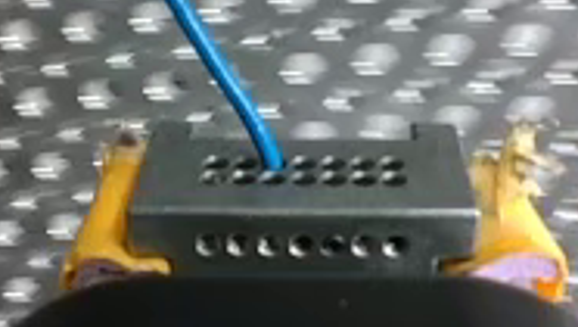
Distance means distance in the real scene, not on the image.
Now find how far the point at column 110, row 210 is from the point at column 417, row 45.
0.141 meters
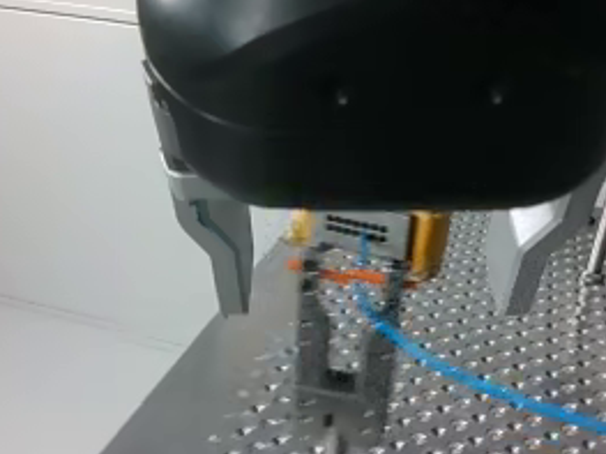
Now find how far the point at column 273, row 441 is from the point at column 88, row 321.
1.358 meters
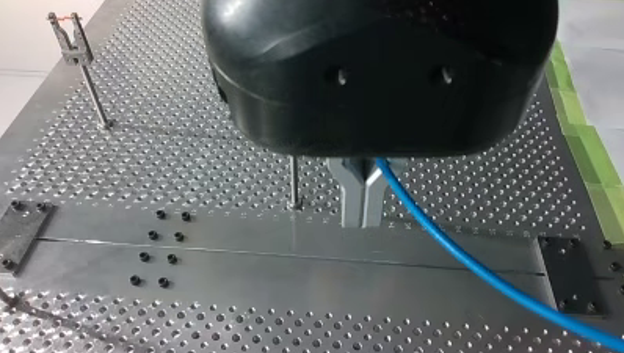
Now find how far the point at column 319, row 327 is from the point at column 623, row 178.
0.475 meters
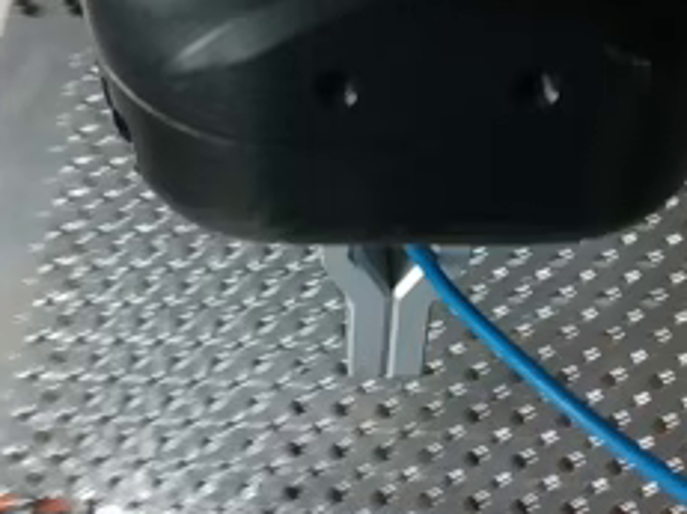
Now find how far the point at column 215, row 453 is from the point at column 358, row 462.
0.066 meters
